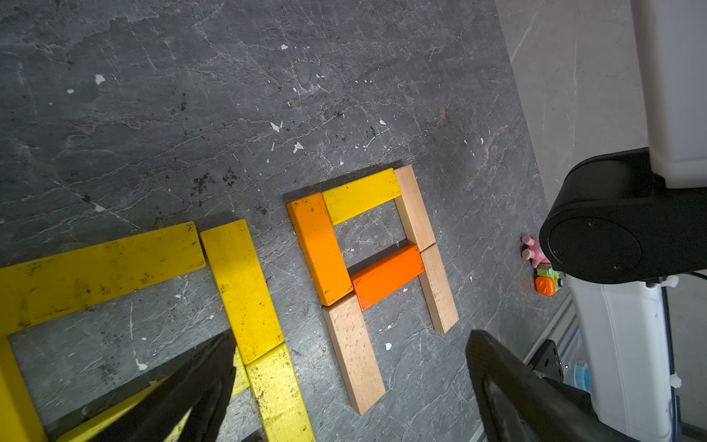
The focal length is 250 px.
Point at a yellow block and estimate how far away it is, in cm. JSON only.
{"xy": [352, 198], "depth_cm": 23.2}
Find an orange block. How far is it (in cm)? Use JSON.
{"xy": [376, 281], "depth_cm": 23.5}
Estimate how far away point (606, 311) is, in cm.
22.4
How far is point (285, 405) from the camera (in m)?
0.18
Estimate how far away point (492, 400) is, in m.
0.08
